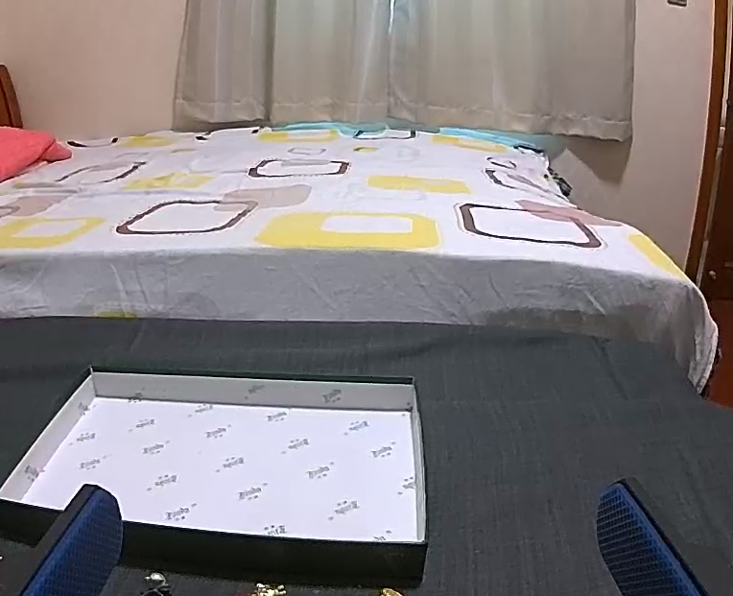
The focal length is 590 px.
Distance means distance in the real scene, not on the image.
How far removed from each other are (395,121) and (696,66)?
1.203 meters

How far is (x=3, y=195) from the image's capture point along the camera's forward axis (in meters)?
1.238

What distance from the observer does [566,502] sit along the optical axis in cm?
42.3

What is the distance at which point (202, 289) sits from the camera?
772 mm

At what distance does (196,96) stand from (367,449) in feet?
6.174

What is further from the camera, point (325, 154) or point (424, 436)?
point (325, 154)

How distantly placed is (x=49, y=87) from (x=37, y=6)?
369mm

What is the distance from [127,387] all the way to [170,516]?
184 millimetres

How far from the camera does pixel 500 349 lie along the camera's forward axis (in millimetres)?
688

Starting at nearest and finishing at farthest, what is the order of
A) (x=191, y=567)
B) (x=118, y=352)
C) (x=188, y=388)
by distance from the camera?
(x=191, y=567) → (x=188, y=388) → (x=118, y=352)

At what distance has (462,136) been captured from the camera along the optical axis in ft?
6.504

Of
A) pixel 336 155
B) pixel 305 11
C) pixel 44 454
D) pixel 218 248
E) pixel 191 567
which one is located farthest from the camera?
pixel 305 11

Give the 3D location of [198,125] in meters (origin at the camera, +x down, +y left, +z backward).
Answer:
(-0.650, 0.625, -2.074)

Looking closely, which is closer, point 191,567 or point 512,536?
point 191,567

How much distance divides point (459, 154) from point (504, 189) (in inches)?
19.43

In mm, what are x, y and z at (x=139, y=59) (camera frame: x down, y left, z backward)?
(-939, 876, -2039)

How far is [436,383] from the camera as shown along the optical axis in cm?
61.5

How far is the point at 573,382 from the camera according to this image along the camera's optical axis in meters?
0.617

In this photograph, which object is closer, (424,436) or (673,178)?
(424,436)

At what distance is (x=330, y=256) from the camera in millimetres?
755

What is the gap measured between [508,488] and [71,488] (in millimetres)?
354

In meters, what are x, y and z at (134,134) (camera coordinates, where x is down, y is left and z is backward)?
(-0.655, 0.915, -2.150)

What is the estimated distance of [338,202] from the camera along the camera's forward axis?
3.301 ft
